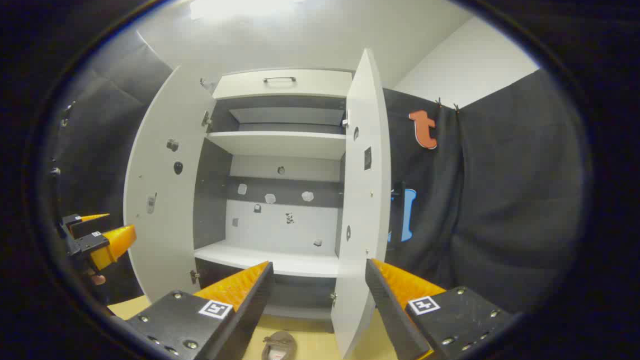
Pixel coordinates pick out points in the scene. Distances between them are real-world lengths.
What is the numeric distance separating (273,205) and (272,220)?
0.07 m

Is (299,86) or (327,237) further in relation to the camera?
(327,237)

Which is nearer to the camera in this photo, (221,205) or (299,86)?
(299,86)

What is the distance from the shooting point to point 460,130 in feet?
2.97

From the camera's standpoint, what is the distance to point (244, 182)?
0.75 metres

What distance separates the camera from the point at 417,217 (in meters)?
0.85

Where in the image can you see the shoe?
[278,349]

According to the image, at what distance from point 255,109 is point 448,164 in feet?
3.55

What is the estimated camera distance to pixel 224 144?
611mm

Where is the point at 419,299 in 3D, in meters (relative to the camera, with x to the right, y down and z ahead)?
(0.054, 0.071, 0.064)

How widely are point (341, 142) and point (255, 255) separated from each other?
1.755 feet

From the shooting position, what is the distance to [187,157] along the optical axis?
0.41 meters

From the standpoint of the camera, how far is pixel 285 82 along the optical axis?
1.751 ft

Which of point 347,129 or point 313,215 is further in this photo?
point 313,215

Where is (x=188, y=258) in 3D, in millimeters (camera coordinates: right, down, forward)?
(-403, 266, 388)

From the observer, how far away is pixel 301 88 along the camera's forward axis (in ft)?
1.75

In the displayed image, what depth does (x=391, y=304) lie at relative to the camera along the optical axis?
0.07 metres

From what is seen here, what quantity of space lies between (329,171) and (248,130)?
44.5cm
